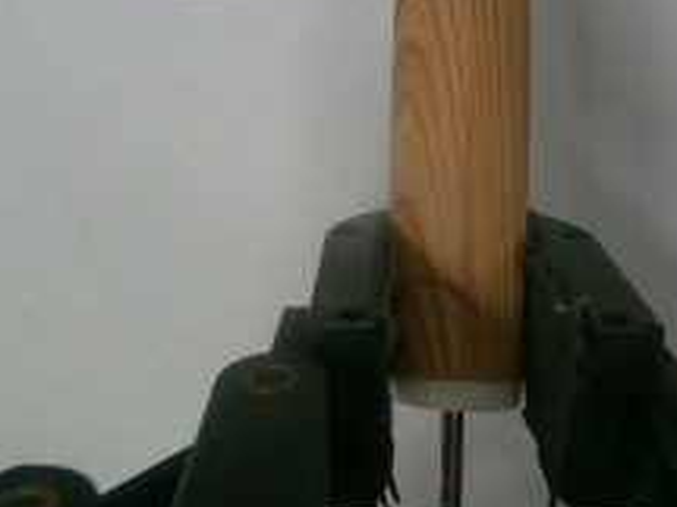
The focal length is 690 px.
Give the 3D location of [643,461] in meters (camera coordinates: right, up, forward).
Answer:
(0.034, -0.023, 0.075)

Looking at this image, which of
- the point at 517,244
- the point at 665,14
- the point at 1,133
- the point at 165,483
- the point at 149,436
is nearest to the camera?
the point at 165,483

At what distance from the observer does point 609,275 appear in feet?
0.28

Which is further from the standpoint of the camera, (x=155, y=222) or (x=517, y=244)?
(x=155, y=222)

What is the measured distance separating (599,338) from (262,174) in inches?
4.07

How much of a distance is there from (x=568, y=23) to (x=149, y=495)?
0.13m

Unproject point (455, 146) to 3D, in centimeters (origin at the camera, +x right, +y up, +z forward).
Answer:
(1.7, 1.6, 9.8)

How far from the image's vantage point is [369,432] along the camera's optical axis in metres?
0.08

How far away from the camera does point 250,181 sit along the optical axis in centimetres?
16.2

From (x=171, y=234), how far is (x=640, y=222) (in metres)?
0.11

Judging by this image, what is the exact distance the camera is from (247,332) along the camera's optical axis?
0.518ft

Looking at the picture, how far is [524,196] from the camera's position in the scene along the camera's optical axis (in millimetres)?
101

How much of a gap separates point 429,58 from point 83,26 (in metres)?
0.11

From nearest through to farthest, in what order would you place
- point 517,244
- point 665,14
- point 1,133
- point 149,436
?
point 517,244 < point 665,14 < point 149,436 < point 1,133

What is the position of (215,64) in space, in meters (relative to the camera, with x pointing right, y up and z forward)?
(-0.029, 0.046, 0.168)

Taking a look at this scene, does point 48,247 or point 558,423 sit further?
point 48,247

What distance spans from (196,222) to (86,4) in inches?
2.62

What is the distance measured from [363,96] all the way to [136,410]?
90mm

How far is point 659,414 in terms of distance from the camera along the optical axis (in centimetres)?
7.1

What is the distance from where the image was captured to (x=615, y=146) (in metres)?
0.14

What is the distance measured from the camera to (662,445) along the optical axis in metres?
0.07

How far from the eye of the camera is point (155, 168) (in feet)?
0.55
